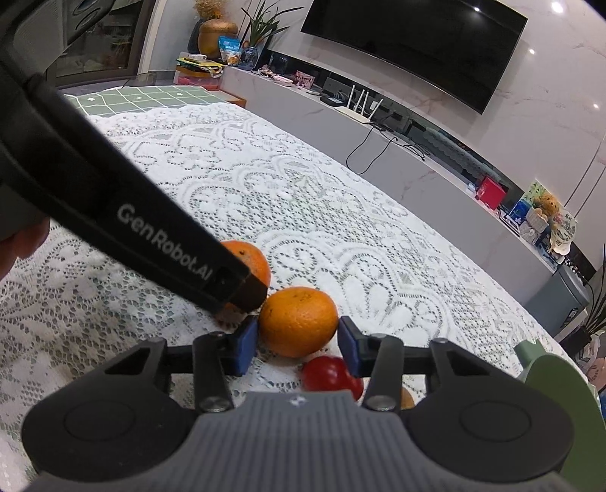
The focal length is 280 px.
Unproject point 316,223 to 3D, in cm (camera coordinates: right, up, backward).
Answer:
(1.7, 3.1, -28.7)

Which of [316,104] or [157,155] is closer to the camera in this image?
[157,155]

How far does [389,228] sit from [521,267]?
129.4cm

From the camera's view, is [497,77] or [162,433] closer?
[162,433]

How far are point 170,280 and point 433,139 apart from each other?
1.738m

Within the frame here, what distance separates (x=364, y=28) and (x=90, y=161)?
1.801 m

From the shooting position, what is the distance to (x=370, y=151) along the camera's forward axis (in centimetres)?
138.7

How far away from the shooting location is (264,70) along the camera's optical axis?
1.673 meters

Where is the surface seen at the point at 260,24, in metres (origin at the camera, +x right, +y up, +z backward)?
(-0.280, 1.677, -1.547)

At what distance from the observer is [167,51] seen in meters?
1.880

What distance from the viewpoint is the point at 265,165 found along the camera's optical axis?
1.145 feet

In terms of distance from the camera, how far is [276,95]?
1557mm

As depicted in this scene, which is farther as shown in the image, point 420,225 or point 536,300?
point 536,300

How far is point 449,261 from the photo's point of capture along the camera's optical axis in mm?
343

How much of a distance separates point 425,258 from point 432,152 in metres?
1.452

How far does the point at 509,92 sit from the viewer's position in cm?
100.5

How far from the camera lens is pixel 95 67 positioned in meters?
1.588
